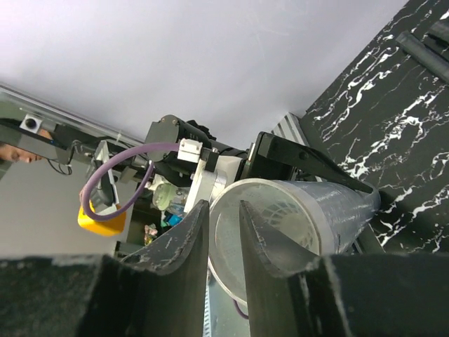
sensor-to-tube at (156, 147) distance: 25.1 cm
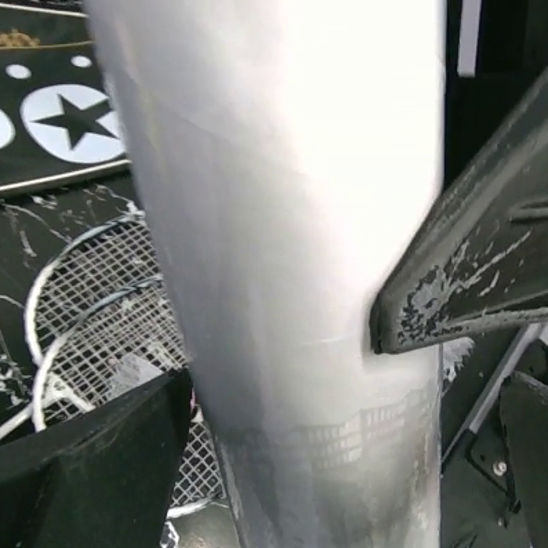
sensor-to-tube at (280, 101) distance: 9.2 cm
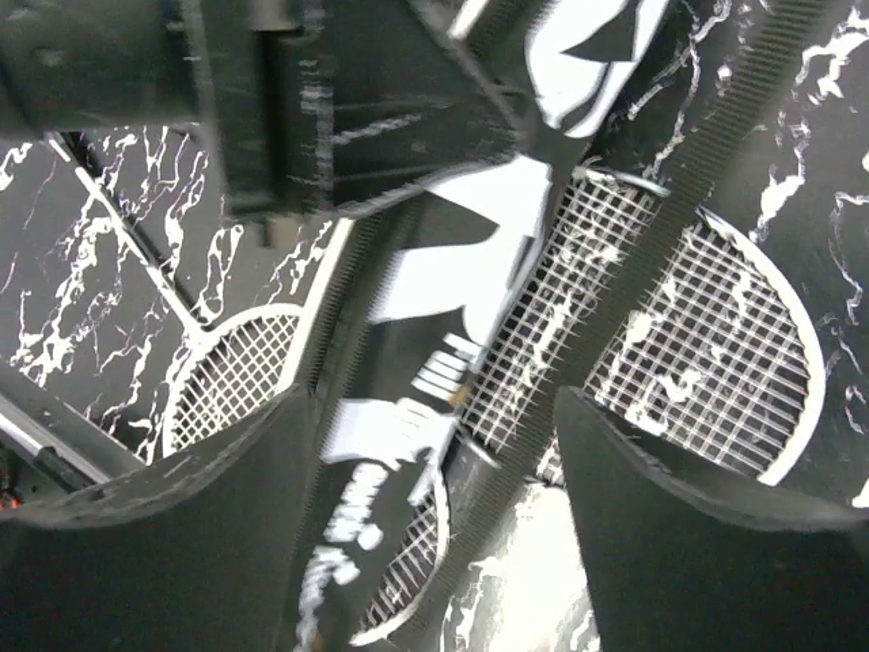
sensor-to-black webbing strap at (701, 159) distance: 32.3 cm
